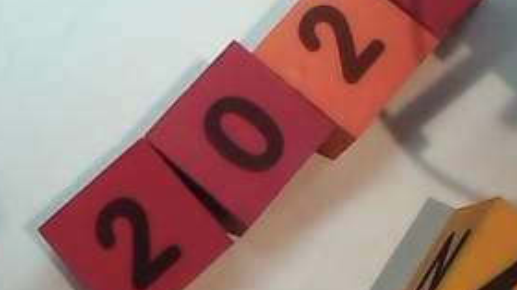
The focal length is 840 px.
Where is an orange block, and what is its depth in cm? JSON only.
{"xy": [346, 47], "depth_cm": 31.4}
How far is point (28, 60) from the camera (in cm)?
37.0
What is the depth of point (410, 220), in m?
0.346
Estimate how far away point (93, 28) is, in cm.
37.3
